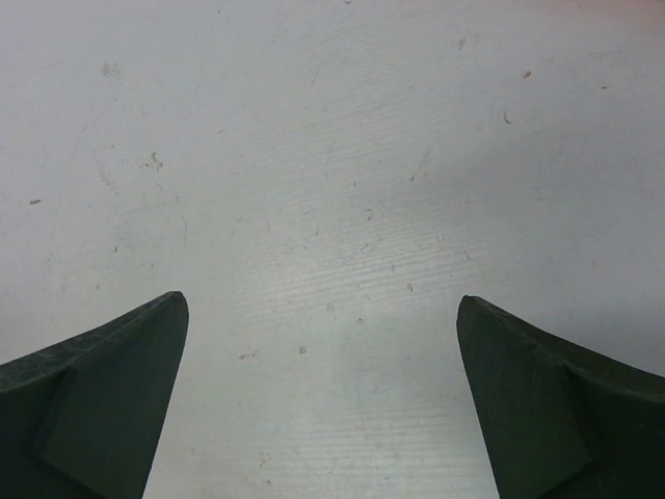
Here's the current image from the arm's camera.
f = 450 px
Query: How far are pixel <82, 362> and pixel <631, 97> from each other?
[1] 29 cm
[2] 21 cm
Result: 1
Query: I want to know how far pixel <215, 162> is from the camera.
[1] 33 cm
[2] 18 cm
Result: 1
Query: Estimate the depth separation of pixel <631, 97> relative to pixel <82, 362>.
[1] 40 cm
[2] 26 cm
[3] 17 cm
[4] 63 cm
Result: 3
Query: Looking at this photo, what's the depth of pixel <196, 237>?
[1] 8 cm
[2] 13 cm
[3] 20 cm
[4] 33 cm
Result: 4
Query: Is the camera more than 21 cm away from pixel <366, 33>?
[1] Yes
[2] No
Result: 1
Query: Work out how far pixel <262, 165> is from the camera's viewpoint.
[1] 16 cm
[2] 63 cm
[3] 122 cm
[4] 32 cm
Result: 4
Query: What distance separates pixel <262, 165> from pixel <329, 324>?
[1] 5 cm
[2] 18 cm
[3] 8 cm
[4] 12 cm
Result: 4
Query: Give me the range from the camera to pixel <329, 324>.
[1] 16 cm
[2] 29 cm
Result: 2
